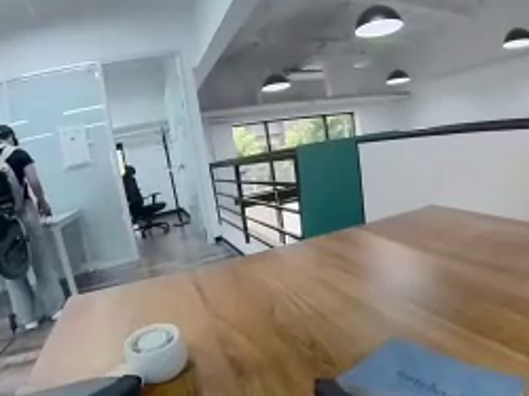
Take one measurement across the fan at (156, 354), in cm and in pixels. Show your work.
Physical span: about 7.2 cm
Edge pixels: (123, 354), (187, 354)
Span in the image = 187 - 123 = 64 px
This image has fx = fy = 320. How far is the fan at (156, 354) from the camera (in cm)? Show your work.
Distance from the camera = focal length * physical span / span in the image = 320 * 7.2 / 64 = 36.0 cm
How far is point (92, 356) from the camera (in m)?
0.404
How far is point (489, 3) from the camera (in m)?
4.135
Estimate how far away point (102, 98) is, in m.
3.387
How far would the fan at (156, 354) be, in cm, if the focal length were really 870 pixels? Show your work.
Distance from the camera = focal length * physical span / span in the image = 870 * 7.2 / 64 = 97.9 cm
